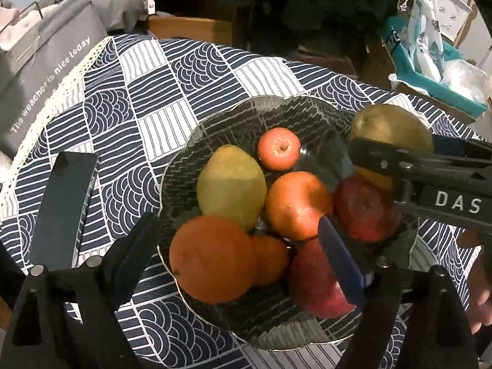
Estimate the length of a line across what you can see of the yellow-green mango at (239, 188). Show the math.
Actual size ≈ 6.0 cm
Edges: (200, 173), (265, 198)
Size in the image = √((265 − 200)² + (198 − 173)²) = 70 px
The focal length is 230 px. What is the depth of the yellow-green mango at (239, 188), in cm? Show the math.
Distance = focal length × actual size / size in the image = 230 × 6.0 / 70 = 19.7 cm
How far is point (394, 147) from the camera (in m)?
0.099
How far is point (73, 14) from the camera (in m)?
0.272
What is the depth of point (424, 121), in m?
0.246
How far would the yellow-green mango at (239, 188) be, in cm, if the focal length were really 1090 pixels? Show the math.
Distance = focal length × actual size / size in the image = 1090 × 6.0 / 70 = 93.4 cm
